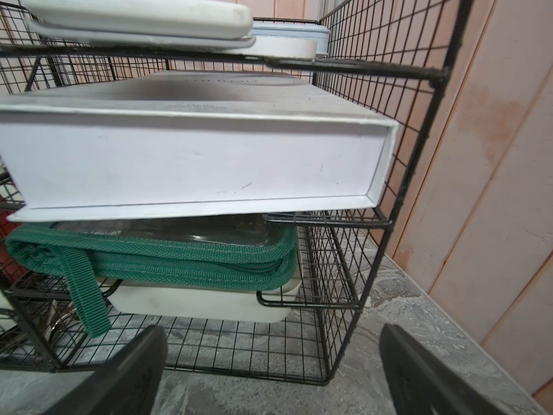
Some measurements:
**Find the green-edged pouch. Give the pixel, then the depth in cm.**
[171, 258], 14.7 cm

